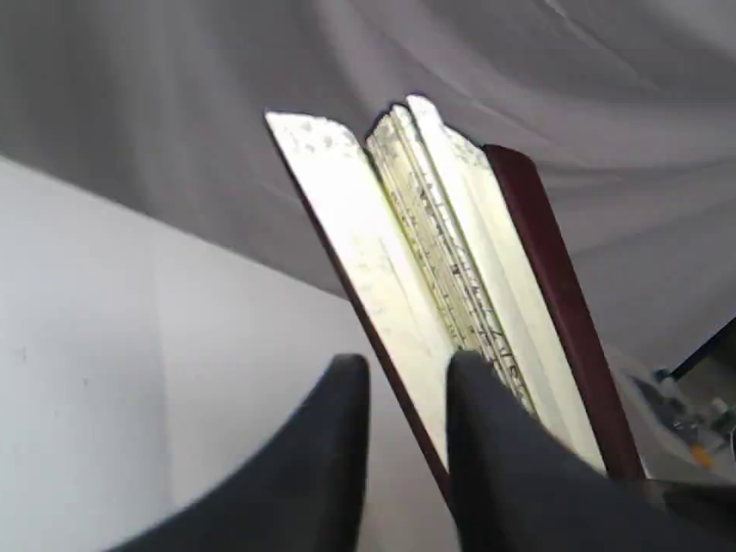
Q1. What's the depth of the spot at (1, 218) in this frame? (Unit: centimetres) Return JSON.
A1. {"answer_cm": 35.3}

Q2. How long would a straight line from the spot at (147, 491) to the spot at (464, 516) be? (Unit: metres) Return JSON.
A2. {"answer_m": 0.228}

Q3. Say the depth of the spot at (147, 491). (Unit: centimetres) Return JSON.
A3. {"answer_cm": 29.7}

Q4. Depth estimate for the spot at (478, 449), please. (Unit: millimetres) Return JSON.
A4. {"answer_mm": 88}

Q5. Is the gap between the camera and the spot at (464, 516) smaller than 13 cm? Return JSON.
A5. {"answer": true}

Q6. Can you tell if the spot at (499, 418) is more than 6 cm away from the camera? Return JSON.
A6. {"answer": true}

